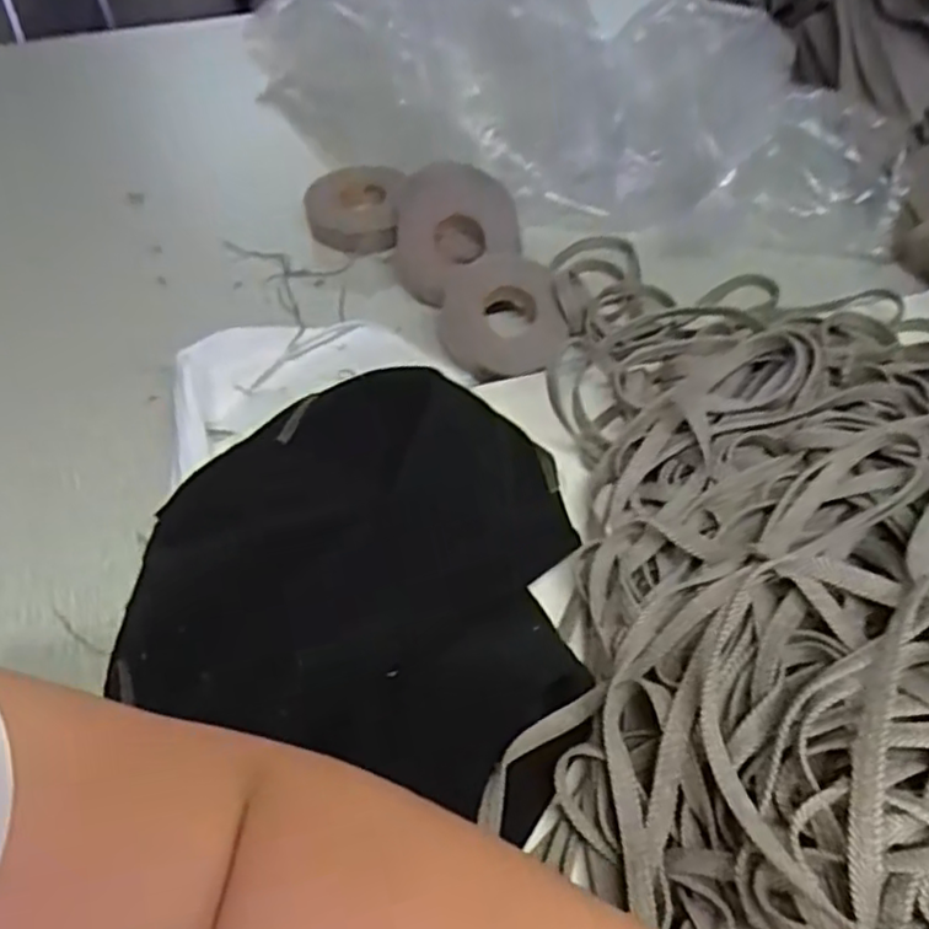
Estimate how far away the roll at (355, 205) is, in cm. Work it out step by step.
Edges: (303, 205), (398, 205)
Physical size ~ 8.0 cm
Apparent size = 398 - 303 = 95 px
Focal length ~ 800 px
Distance = focal length * physical size / apparent size = 800 * 8.0 / 95 = 67.4 cm
